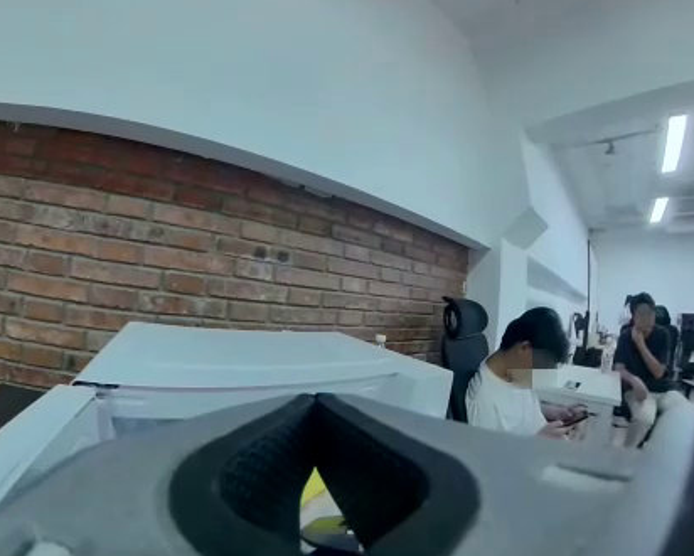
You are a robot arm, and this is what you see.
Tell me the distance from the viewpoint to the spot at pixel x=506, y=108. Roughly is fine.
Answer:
Around 127 centimetres.
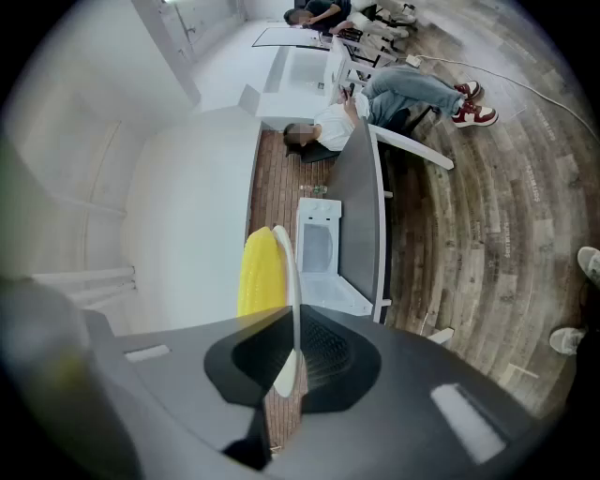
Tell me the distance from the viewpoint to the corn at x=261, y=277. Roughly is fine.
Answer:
Around 12 centimetres.
